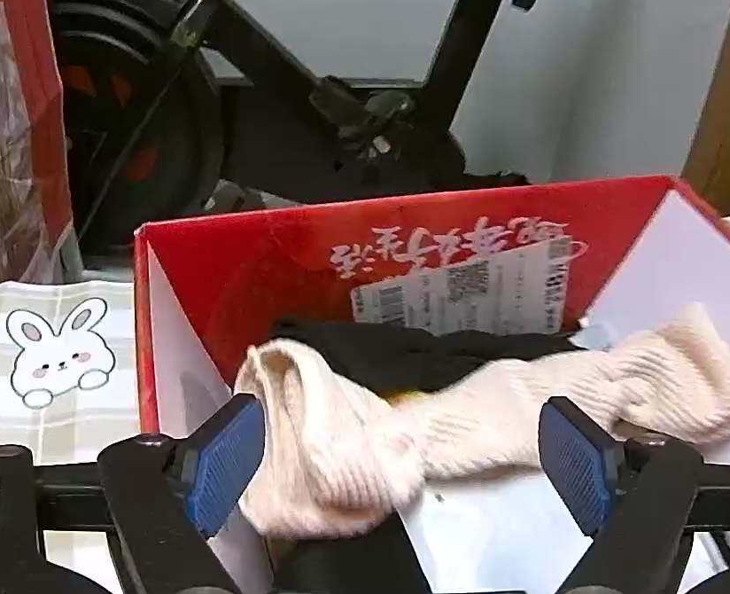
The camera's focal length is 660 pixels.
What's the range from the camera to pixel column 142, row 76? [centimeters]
94.9 cm

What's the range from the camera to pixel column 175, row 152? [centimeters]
105.6 cm

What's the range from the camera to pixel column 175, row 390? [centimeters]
25.6 cm

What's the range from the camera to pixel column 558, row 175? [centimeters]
134.5 cm

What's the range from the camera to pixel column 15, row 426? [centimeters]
35.2 cm

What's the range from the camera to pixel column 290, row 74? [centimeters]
97.1 cm

